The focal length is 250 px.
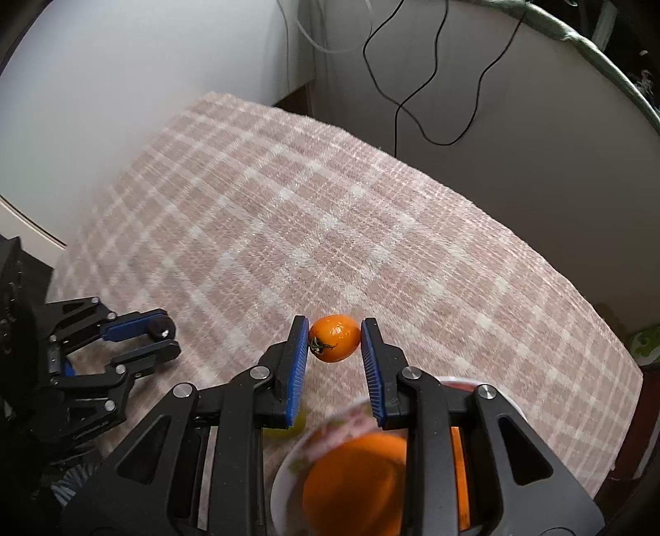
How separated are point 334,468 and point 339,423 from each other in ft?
0.111

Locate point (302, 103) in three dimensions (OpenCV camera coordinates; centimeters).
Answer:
(-7.8, -41.3, 57.6)

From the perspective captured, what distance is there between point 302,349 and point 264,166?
0.191 m

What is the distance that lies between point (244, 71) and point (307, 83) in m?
0.209

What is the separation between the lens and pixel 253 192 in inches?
8.63

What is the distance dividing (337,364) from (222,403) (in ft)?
0.352

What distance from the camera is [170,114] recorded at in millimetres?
289

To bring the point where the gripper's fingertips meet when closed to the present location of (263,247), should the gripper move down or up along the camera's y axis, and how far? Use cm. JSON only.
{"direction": "up", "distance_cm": 4.7}

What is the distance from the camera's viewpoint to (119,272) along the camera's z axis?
0.194m

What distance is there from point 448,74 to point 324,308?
0.424 metres

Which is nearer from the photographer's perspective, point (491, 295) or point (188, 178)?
point (491, 295)

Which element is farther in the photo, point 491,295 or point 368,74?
point 368,74

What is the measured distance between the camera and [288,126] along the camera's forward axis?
0.251m

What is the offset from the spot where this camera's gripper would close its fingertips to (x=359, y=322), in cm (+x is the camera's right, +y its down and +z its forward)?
(1.8, 0.7, 4.5)

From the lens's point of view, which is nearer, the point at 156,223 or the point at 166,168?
the point at 156,223

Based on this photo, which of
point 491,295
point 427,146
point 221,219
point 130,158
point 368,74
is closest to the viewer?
point 491,295

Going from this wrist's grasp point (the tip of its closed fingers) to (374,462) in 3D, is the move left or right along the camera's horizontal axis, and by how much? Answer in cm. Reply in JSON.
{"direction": "right", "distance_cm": 1.8}

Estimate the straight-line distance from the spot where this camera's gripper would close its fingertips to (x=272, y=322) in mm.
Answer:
65

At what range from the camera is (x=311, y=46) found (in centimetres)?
42.1

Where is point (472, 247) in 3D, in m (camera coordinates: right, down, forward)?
(0.119, -0.011, 0.192)

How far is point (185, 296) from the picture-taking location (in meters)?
0.185

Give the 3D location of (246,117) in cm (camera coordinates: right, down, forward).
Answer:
(-10.4, -17.4, 26.3)

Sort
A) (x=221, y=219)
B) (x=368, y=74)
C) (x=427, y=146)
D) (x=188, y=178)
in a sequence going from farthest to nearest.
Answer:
(x=427, y=146) → (x=368, y=74) → (x=188, y=178) → (x=221, y=219)

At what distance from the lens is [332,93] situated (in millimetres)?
515

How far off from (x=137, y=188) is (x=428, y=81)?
1.576 feet

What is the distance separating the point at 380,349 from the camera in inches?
3.75

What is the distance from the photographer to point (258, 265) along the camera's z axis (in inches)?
7.59
